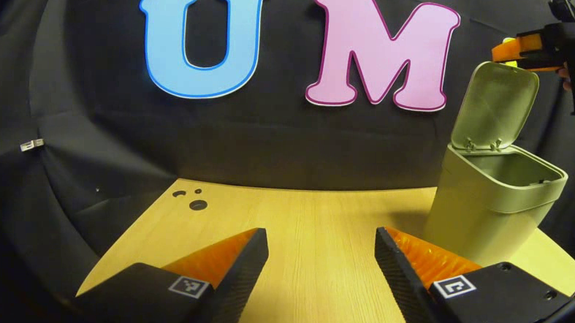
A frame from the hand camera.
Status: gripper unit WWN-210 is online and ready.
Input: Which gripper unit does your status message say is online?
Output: The status message says gripper unit WWN-210 is online.
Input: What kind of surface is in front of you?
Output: It is a light wooden tabletop.
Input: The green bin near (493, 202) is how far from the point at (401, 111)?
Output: 0.351 meters
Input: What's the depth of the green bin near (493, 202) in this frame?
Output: 0.221 meters
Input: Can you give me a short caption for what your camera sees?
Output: A robot gripper faces a wooden table with an open-lidded green bin, in front of a black backdrop with large letters.
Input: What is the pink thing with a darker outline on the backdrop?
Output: A letter M
